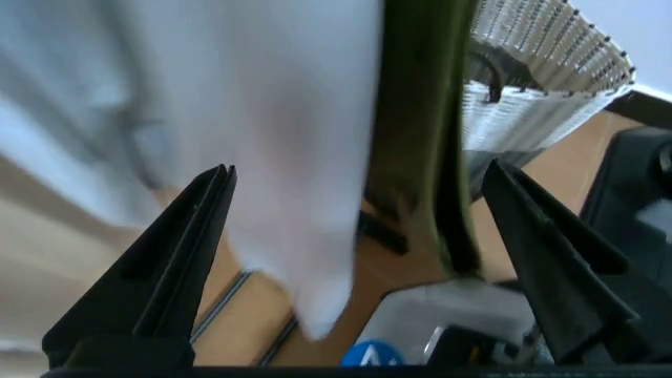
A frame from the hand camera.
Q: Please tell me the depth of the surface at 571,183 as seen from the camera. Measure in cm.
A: 91.6
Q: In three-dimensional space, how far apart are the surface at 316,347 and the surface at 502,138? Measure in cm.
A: 54.7
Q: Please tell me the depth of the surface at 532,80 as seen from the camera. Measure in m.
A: 0.726
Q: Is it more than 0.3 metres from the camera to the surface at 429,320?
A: yes
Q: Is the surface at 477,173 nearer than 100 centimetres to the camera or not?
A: yes
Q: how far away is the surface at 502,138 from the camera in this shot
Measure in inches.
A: 21.3
